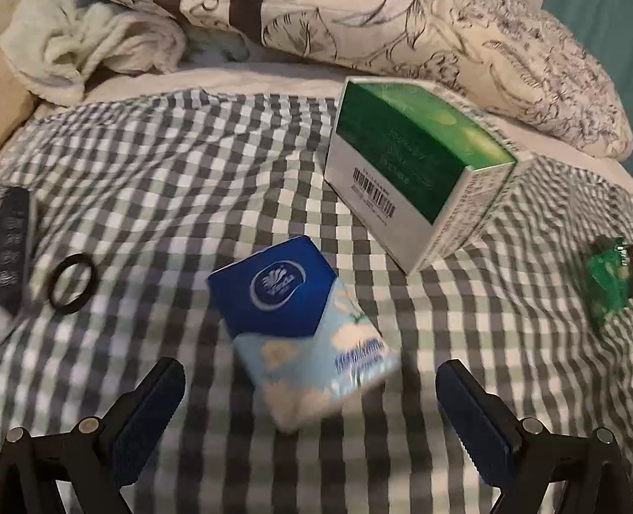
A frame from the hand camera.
the depth at the spot at (81, 97), in millimetres?
Looking through the camera, the spot at (81, 97) is about 290mm away.

What's the 3D distance the spot at (320, 147) to the spot at (498, 198), in millimetres?
In the real scene, the spot at (320, 147) and the spot at (498, 198) are separated by 133mm, point to point.

Distance of the spot at (208, 141) relative to the spot at (386, 104), in millimetres?
The straight-line distance between the spot at (386, 104) and the spot at (208, 141) is 147mm.

What's the distance to the spot at (310, 411) from the camera position, in millimetres?
The spot at (310, 411) has a depth from the camera of 97mm.

depth from camera for the spot at (320, 147)
Measure in millimetres.
The distance from the camera to the spot at (320, 147) is 222mm.

what depth is the spot at (498, 198) at
Measure in millimetres.
The spot at (498, 198) has a depth from the camera of 146mm.

